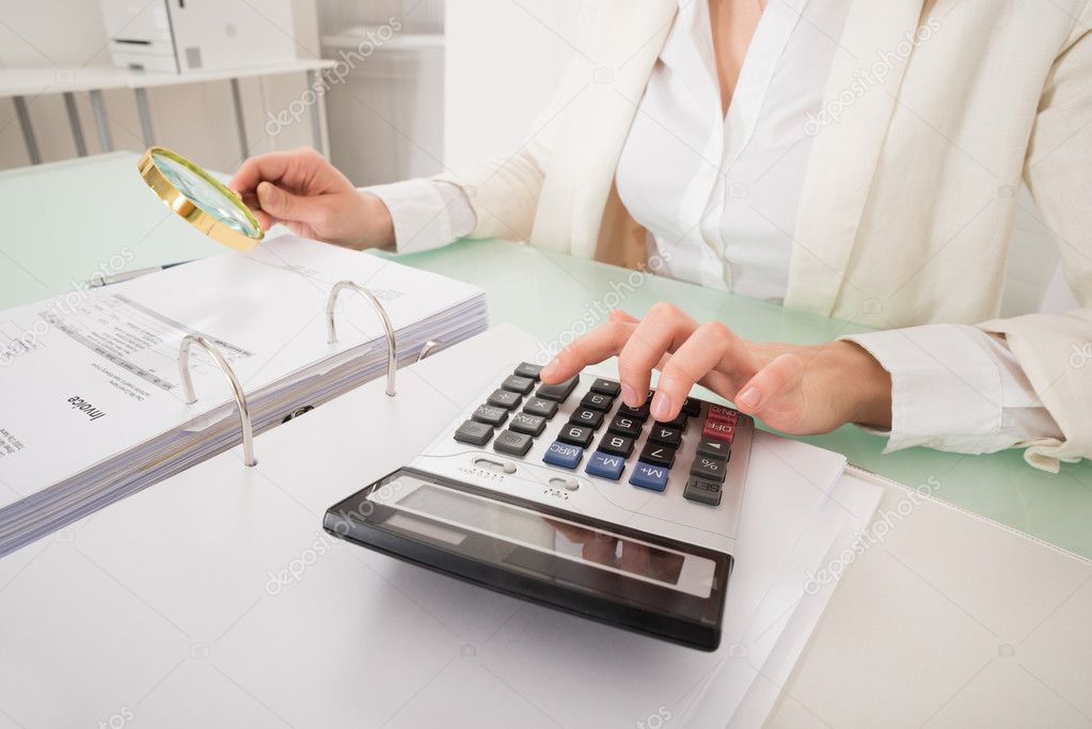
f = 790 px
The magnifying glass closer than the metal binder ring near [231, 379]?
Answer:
no
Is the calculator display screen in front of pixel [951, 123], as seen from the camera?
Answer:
yes
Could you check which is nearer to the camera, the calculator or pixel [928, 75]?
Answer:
calculator
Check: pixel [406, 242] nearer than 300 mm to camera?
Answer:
no
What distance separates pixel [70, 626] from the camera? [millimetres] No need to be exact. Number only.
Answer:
241
